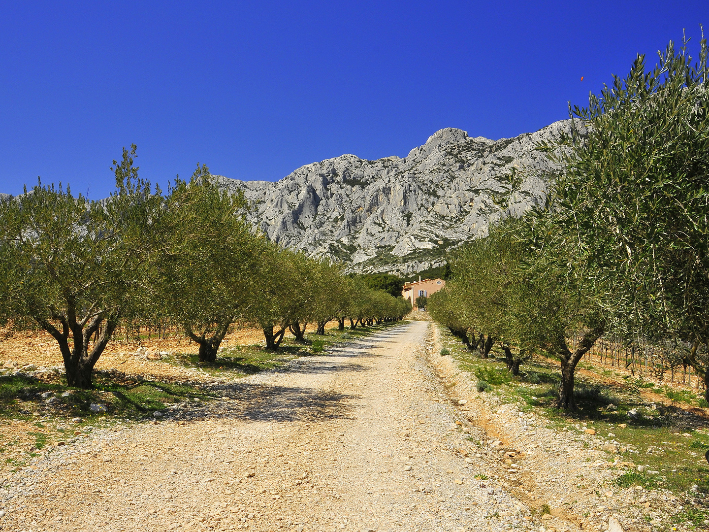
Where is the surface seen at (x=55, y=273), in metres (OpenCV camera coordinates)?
(-9.19, 0.24, 12.11)

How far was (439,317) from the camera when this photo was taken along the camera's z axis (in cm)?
5971

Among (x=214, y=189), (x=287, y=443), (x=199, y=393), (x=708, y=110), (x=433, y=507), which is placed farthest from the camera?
(x=214, y=189)

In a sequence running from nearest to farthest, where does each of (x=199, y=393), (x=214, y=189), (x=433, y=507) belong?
(x=433, y=507) < (x=199, y=393) < (x=214, y=189)

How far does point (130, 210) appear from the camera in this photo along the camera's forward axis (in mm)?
14690

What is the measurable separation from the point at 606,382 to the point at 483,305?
11810 mm

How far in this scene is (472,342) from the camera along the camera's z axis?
4155 cm

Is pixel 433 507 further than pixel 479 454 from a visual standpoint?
No

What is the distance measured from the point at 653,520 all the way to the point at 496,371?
674 inches

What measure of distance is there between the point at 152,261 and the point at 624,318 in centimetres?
1361

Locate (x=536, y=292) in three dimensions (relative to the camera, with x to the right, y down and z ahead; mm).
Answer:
(7249, 1073, 15728)

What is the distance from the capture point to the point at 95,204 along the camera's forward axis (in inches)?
547

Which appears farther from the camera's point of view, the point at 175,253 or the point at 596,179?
the point at 175,253

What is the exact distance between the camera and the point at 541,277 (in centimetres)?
850

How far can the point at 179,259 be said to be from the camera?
49.1 feet

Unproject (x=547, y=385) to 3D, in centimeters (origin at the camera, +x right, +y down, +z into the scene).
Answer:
(1097, 680, 2252)

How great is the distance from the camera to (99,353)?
14.5 metres

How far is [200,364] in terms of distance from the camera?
22.4 meters

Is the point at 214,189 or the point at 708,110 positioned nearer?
the point at 708,110

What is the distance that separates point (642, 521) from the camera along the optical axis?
7441mm

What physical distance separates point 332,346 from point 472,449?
98.2ft

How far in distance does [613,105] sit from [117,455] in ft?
43.5

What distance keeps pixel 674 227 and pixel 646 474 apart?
6.70 metres
